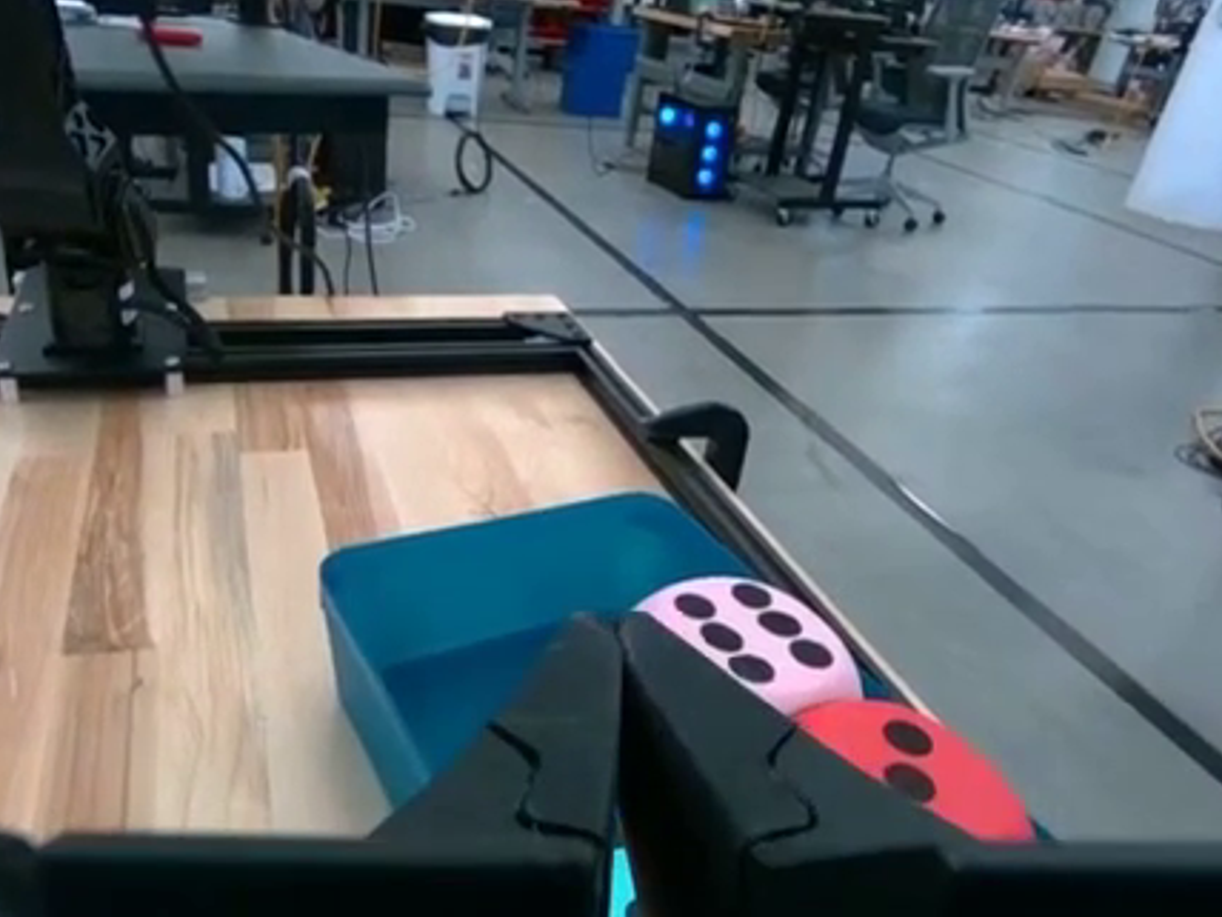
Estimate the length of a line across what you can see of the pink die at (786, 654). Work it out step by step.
True span ≈ 7.7 cm
Opposite edges: (687, 583), (846, 698)
Apparent span = √((846 − 687)² + (698 − 583)²) = 196 px
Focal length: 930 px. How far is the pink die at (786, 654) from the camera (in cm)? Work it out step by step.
Distance from the camera = focal length × true span ÷ apparent span = 930 × 7.7 ÷ 196 = 36.5 cm
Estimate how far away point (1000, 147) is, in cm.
608.8
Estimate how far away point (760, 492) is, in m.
2.30
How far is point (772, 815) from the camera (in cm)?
6.1
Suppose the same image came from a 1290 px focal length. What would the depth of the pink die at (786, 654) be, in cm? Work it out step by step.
Distance from the camera = focal length × true span ÷ apparent span = 1290 × 7.7 ÷ 196 = 50.7 cm
